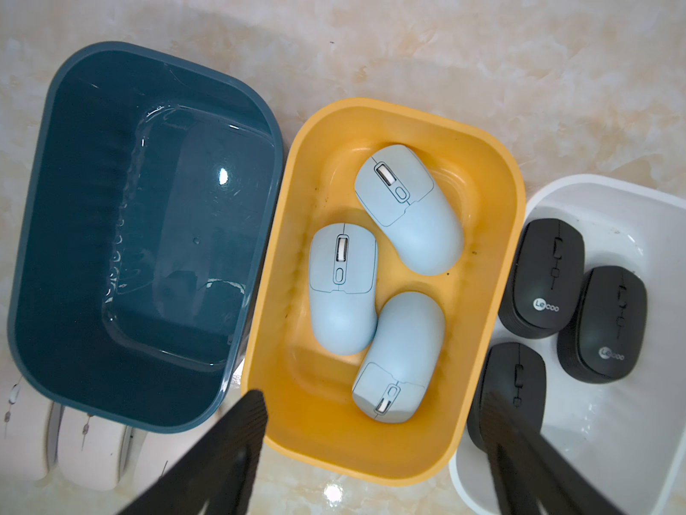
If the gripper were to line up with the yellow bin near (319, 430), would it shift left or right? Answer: left
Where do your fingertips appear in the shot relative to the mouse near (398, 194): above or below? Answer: below
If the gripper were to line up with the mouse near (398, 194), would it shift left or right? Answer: right
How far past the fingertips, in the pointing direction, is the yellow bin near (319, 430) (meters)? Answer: approximately 0.084m
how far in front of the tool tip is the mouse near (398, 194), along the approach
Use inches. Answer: approximately 6.0in
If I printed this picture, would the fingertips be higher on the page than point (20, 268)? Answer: no
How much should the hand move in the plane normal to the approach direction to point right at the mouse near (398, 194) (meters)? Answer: right by 0.016m, up by 0.025m
